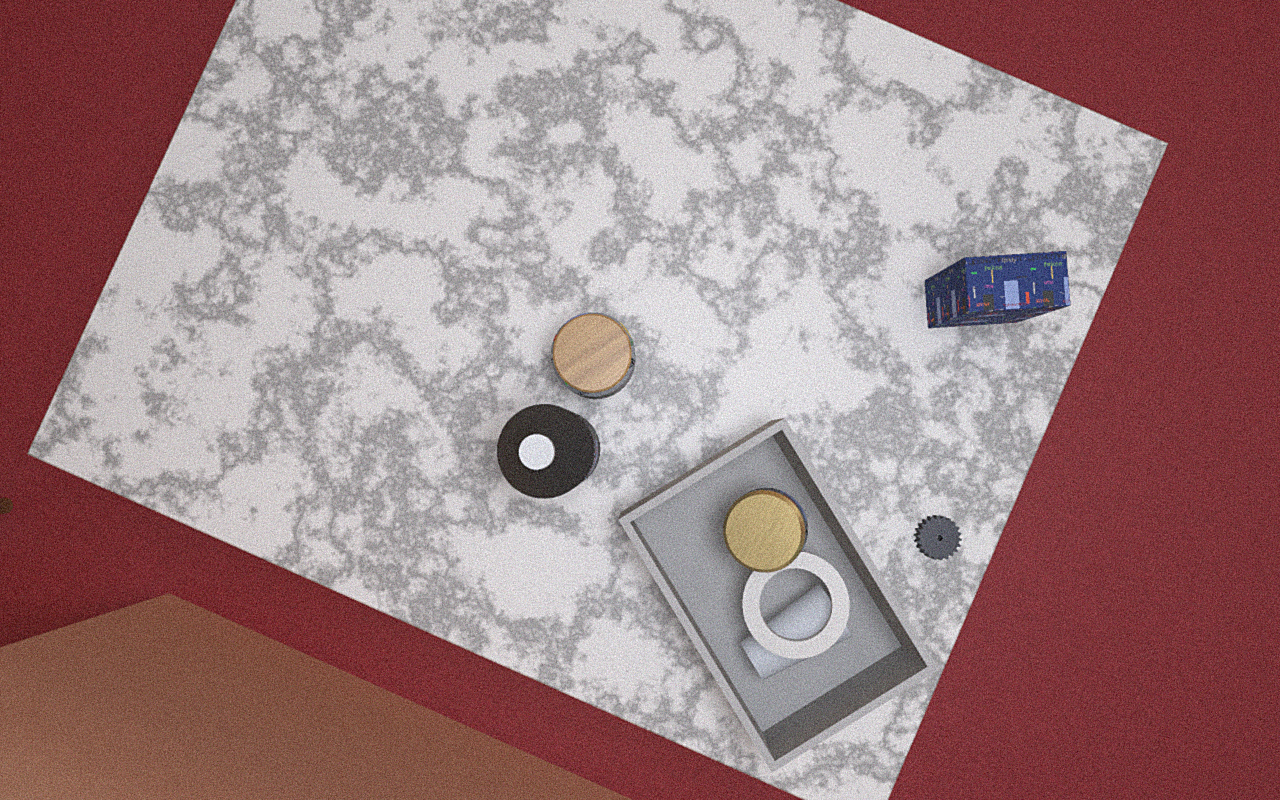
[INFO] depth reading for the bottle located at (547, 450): 3.2 feet
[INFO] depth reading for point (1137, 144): 4.3 feet
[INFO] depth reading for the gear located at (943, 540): 4.1 feet
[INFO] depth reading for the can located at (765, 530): 3.8 feet
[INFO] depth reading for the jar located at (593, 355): 3.9 feet
